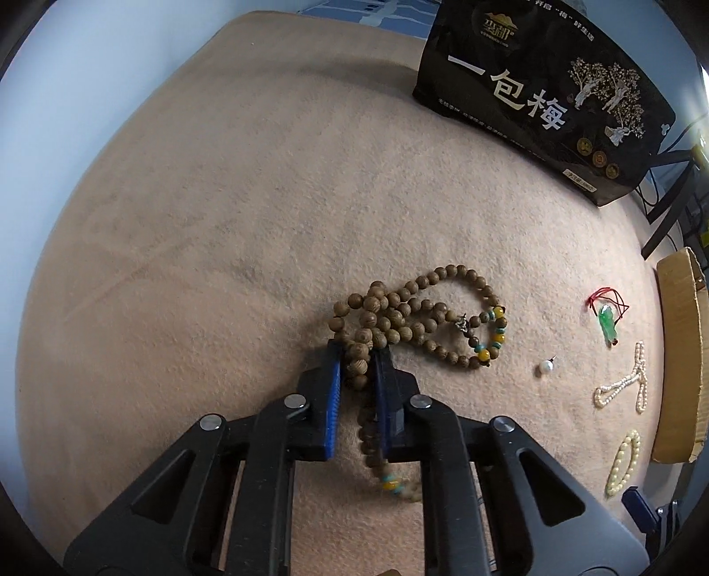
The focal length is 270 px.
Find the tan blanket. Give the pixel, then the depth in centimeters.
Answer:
[222,199], 13.6 centimeters

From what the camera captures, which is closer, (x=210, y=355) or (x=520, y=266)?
(x=210, y=355)

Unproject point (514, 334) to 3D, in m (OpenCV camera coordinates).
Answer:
(0.089, 0.031, 0.132)

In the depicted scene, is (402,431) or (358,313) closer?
(402,431)

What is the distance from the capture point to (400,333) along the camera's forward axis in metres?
0.12

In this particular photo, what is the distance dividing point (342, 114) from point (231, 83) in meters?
0.11

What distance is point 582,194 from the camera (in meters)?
0.19

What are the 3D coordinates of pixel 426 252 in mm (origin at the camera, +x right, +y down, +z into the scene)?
(38, -14, 142)

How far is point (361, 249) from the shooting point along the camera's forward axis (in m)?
0.14

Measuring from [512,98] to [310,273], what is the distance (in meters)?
0.20

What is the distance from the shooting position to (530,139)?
0.571ft

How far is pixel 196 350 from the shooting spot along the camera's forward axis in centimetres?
10.9

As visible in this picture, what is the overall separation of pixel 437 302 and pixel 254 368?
3.66 inches

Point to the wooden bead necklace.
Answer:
(426, 319)

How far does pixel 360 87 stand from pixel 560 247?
204mm

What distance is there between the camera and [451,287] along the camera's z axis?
137 mm

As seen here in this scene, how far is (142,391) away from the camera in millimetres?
96

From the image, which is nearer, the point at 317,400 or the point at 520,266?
the point at 317,400

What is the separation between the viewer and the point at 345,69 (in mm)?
197
